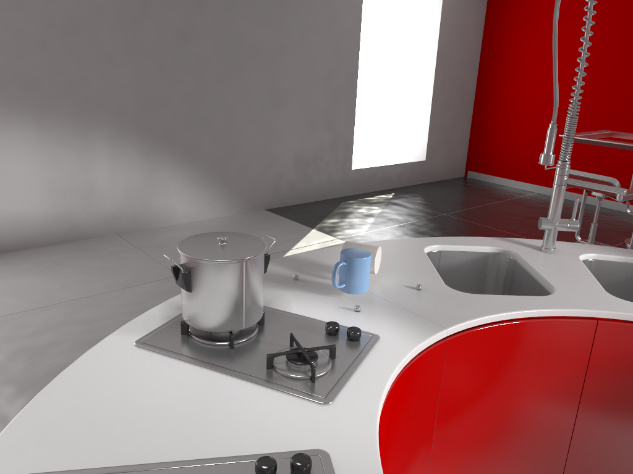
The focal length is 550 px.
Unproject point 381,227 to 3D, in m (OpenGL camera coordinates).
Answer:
(0.61, 0.09, -5.12)

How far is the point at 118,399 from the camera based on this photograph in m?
0.97

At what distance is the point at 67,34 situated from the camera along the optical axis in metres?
3.94

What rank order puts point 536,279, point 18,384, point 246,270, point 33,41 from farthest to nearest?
point 33,41 > point 18,384 > point 536,279 > point 246,270

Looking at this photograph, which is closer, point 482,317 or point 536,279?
point 482,317

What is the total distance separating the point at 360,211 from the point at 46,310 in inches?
128

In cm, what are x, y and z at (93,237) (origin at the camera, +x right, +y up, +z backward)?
(-181, 0, -446)

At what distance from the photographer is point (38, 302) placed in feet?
10.8

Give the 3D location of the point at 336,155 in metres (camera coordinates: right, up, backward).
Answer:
(0.22, 0.89, -5.96)

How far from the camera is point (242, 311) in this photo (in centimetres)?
114

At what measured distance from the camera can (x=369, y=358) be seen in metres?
1.14

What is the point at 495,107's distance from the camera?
280 inches

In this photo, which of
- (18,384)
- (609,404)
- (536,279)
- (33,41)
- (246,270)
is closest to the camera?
(246,270)

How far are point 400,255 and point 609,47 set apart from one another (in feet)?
18.1

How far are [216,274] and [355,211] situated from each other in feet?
15.0

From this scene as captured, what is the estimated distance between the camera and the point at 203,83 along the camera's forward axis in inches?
186

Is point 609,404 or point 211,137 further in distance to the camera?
point 211,137

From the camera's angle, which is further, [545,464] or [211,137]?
[211,137]

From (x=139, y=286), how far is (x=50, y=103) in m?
1.57

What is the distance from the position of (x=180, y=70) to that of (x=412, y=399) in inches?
157

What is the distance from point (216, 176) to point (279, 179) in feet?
2.43

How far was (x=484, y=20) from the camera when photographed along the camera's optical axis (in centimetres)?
701

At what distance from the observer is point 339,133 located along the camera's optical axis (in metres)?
5.90
